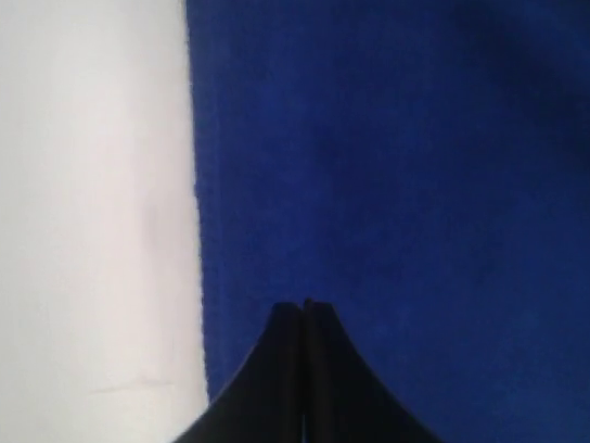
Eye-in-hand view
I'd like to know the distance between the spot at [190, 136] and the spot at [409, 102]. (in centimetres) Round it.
Around 7 centimetres.

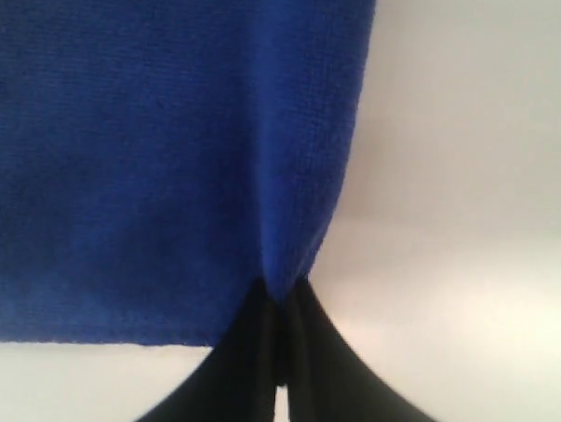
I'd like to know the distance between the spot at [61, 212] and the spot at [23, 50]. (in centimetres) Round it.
Around 4 centimetres.

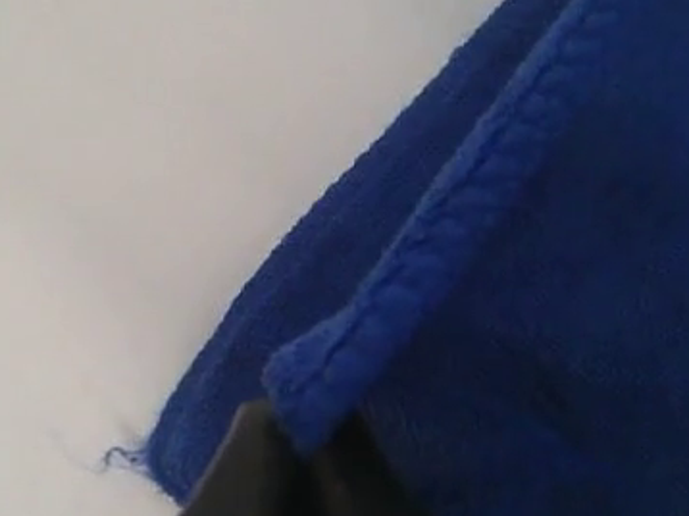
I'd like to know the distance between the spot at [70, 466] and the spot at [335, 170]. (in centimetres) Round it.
Around 9 centimetres.

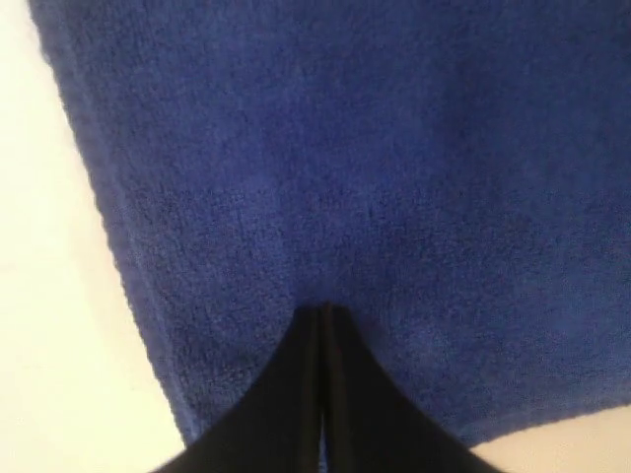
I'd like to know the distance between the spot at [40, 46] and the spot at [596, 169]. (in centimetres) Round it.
Around 13 centimetres.

